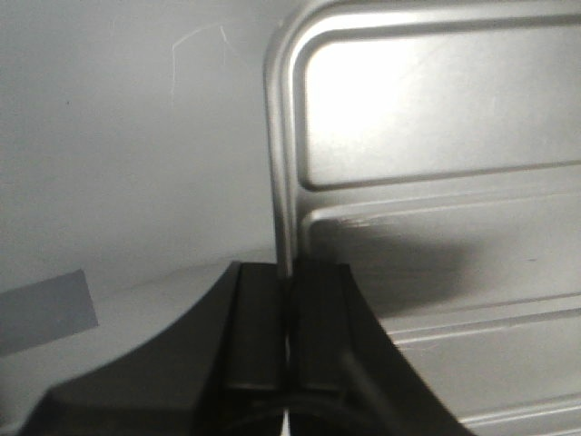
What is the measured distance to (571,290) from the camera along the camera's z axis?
0.432 ft

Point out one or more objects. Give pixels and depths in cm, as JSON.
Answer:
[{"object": "silver tray", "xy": [427, 118], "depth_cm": 11.0}]

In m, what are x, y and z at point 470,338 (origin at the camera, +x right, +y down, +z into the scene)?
(0.056, 0.041, 0.132)

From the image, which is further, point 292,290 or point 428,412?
point 292,290

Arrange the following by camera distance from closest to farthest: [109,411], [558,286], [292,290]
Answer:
[109,411]
[292,290]
[558,286]

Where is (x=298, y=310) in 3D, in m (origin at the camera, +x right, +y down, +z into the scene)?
(0.004, 0.022, 0.090)

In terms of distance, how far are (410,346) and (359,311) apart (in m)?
0.053

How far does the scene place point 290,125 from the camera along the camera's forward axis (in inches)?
4.16

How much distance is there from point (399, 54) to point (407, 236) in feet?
0.151

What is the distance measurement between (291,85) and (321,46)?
0.011m

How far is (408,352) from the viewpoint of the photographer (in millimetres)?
135

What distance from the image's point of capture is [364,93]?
106mm

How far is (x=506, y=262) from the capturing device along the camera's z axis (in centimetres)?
12.3

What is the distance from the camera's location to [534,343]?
0.446ft

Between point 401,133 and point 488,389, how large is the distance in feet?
0.289

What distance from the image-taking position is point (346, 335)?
0.081 m

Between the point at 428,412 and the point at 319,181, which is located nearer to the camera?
the point at 428,412

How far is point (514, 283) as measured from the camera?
0.416 ft
